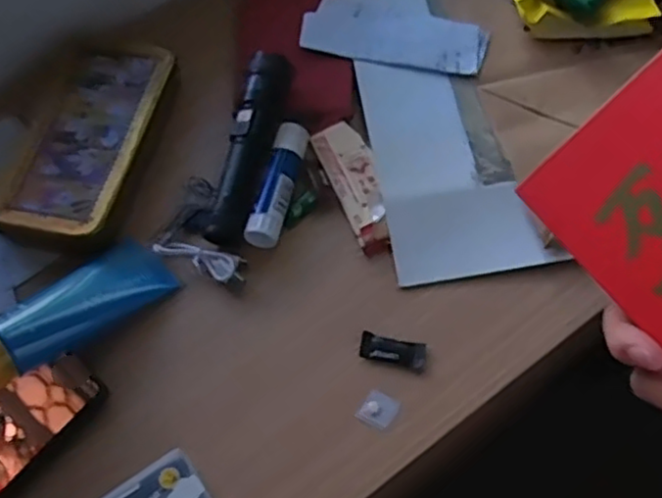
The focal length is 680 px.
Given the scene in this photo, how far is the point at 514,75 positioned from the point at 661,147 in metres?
0.287

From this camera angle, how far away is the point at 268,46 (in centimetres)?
57.4

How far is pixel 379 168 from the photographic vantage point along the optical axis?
509 mm

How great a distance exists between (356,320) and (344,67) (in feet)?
0.718

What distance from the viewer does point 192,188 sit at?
511 mm

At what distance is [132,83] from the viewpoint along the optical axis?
21.18 inches

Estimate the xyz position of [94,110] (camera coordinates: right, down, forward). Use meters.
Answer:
(-0.185, -0.108, 0.528)

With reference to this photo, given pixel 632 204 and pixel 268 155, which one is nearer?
pixel 632 204

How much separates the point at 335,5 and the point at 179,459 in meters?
0.390

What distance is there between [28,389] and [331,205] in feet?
0.795

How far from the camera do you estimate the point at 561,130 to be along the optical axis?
511 millimetres

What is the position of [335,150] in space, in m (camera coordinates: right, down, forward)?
(0.003, -0.076, 0.523)

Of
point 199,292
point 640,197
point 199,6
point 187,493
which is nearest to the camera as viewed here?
point 640,197

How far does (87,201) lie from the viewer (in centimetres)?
48.2

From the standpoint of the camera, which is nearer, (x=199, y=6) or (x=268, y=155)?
(x=268, y=155)

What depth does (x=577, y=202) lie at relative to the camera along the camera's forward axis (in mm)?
300

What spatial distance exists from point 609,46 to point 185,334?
0.403 metres

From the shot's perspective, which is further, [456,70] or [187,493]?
[456,70]

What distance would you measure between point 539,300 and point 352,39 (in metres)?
0.266

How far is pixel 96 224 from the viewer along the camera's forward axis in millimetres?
475

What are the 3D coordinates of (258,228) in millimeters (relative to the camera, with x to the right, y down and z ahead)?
(-51, -14, 474)

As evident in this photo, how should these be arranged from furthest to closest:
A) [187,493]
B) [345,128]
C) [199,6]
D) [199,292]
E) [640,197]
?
[199,6]
[345,128]
[199,292]
[187,493]
[640,197]

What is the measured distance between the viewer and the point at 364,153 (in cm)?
51.7
